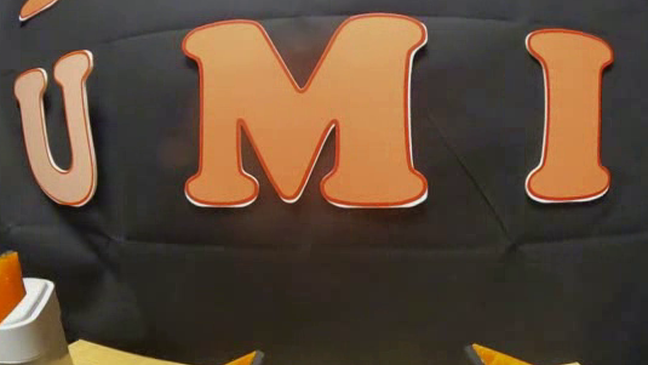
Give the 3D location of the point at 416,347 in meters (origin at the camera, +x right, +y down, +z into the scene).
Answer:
(0.152, 0.317, 0.588)

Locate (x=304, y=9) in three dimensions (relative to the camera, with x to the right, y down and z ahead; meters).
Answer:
(-0.034, -0.302, 0.542)

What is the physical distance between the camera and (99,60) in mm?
580

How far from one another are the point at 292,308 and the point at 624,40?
2.567 feet

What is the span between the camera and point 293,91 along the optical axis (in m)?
0.546

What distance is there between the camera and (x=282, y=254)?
0.583m

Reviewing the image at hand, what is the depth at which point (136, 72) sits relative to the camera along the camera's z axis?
0.577 meters

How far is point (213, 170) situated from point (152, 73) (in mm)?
218

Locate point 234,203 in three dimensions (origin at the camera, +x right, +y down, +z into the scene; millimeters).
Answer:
(-137, 35, 576)

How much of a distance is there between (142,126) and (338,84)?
32.9cm

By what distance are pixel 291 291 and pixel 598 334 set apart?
59.4 centimetres

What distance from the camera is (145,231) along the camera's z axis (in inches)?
23.74

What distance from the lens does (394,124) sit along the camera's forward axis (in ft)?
1.766

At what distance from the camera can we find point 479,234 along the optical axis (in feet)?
1.805

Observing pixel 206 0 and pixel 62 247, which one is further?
pixel 62 247

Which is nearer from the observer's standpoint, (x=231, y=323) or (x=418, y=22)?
(x=418, y=22)

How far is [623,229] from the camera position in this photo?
0.521m

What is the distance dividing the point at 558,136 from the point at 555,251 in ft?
0.697

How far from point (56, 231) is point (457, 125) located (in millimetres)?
752

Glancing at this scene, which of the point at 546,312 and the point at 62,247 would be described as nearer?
the point at 546,312

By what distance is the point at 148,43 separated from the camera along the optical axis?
0.571 metres
